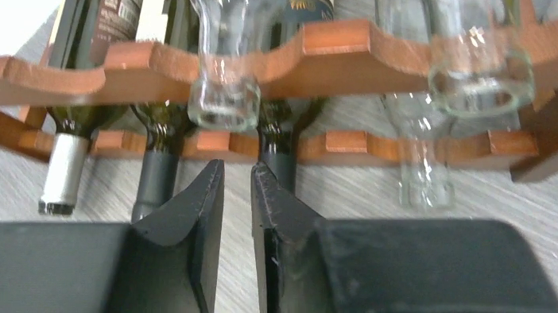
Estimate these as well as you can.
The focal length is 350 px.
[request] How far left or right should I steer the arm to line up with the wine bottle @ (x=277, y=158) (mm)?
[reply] 28 to the right
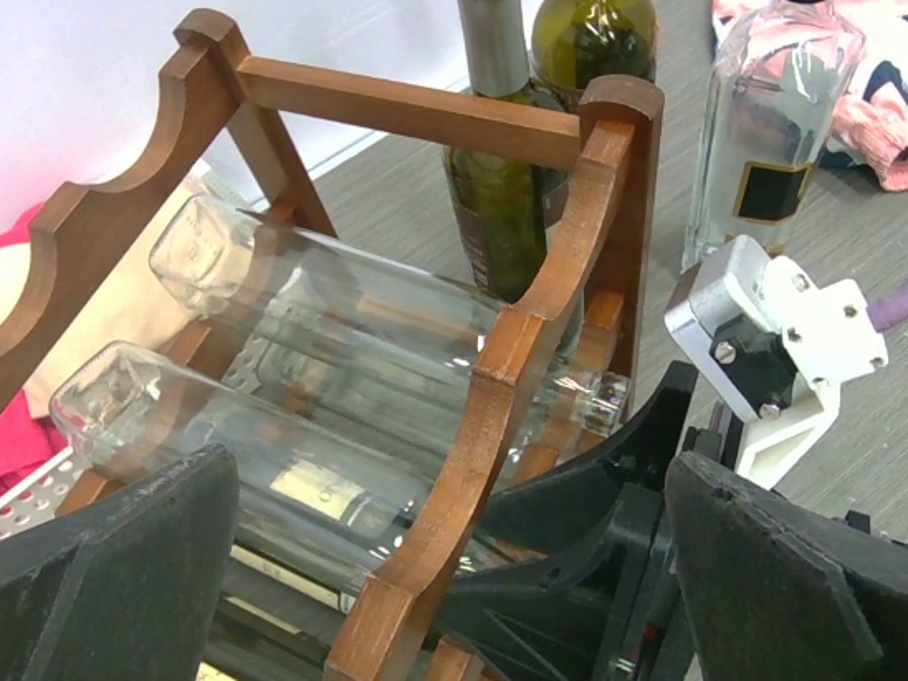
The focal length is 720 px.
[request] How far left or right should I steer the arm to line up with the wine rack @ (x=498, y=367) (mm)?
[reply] 14 to the right
